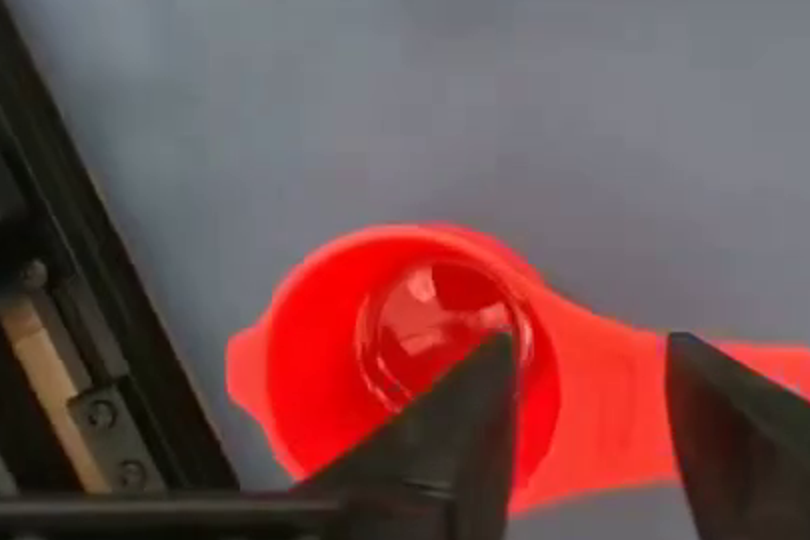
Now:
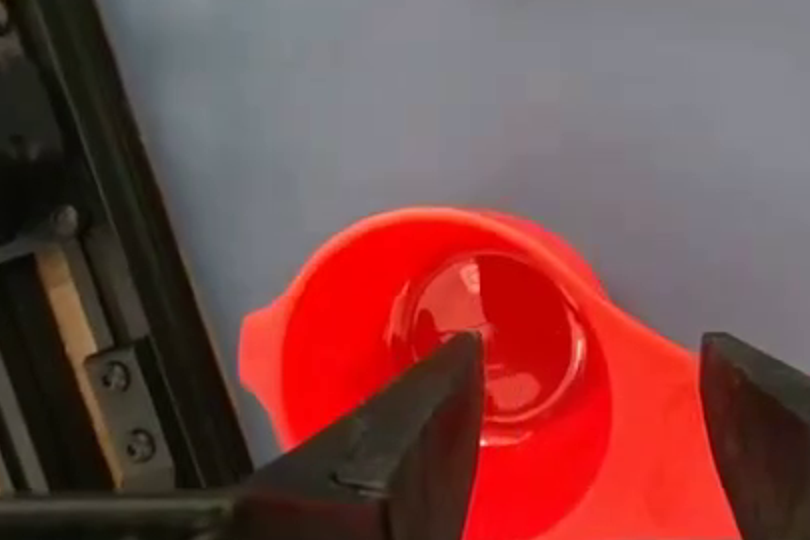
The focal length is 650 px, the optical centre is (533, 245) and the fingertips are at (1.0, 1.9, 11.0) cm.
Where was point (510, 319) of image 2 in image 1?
[462, 318]
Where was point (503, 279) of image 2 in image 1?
[451, 281]
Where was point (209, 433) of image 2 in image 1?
[194, 455]
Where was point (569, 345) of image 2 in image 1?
[518, 335]
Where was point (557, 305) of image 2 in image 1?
[507, 301]
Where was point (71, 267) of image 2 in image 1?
[42, 317]
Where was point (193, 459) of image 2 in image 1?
[182, 479]
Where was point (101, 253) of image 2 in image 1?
[71, 300]
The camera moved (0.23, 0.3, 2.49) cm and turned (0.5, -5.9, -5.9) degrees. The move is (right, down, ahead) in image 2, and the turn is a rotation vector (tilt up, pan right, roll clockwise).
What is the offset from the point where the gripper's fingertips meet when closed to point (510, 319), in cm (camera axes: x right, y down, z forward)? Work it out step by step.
In image 1: (462, 318)
Lens distortion: small, but the point shifts too little to triangulate reliably
Estimated depth ≈ 16.3 cm
Right of the camera = (x − centre x) × depth / focal length = (510 − 533) × 16.3 / 650 = -0.6 cm
Down from the camera = (y − centre y) × depth / focal length = (319 − 245) × 16.3 / 650 = 1.9 cm
Offset = (right, down, depth) − fingertips = (-0.6, 1.9, 16.3) − (1.0, 1.9, 11.0) = (-1.6, 0.0, 5.3) cm
Would closing now pinch that exact spot? no
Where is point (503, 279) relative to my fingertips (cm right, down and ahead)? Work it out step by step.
In image 1: (451, 281)
Lens distortion: small, but the point shifts too little to triangulate reliably
Estimated depth ≈ 16.2 cm
Right of the camera = (x − centre x) × depth / focal length = (503 − 533) × 16.2 / 650 = -0.7 cm
Down from the camera = (y − centre y) × depth / focal length = (279 − 245) × 16.2 / 650 = 0.8 cm
Offset = (right, down, depth) − fingertips = (-0.7, 0.8, 16.2) − (1.0, 1.9, 11.0) = (-1.7, -1.1, 5.2) cm
Would closing now pinch that exact spot? no
